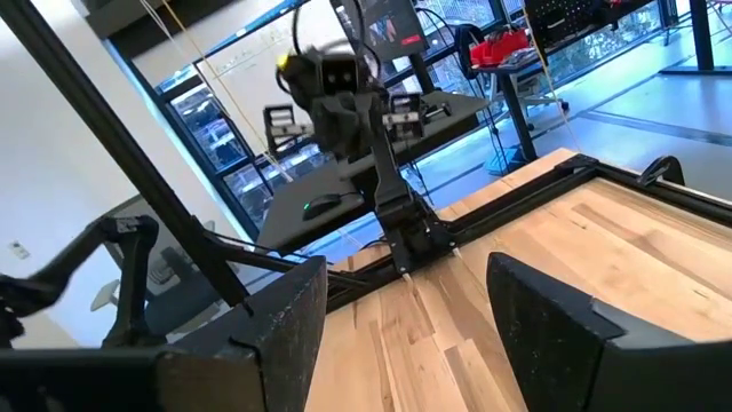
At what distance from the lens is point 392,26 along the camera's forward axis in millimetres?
1057

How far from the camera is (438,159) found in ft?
12.189

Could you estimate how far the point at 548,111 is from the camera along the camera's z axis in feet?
11.286

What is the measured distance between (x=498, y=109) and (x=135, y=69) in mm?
3290

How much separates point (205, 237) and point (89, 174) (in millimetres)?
2692

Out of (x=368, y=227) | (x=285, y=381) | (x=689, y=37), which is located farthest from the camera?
(x=689, y=37)

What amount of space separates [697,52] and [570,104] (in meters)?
0.917

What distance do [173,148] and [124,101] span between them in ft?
1.691

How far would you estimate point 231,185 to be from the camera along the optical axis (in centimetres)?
360.3

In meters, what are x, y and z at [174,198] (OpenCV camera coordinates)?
(-0.348, -0.014, 0.646)

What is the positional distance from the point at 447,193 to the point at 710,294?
2615 millimetres

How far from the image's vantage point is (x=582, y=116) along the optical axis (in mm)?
3133

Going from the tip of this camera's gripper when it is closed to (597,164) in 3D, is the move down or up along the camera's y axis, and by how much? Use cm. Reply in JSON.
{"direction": "up", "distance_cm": 10.1}

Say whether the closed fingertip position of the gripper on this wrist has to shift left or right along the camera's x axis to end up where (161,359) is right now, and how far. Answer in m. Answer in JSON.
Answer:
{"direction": "left", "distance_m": 0.032}

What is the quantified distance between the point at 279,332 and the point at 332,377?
578mm

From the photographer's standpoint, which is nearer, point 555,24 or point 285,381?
point 285,381

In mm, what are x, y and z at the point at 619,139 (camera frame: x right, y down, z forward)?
(1671, -458, 2512)

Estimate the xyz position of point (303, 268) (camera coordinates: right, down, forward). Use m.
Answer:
(-0.018, 0.016, 0.095)

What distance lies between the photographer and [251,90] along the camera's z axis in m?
3.227

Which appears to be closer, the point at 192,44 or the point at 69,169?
the point at 69,169

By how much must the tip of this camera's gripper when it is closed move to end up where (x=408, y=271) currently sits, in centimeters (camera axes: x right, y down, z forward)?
(5.8, 10.9, 61.9)

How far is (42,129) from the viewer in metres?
2.512

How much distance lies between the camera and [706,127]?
2.145 m

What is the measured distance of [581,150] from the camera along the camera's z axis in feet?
8.626

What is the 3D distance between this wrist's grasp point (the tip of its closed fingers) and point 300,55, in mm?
443

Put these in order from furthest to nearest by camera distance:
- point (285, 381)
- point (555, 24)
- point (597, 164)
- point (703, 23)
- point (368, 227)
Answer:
point (703, 23) > point (555, 24) > point (368, 227) > point (597, 164) > point (285, 381)

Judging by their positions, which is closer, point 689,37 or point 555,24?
point 555,24
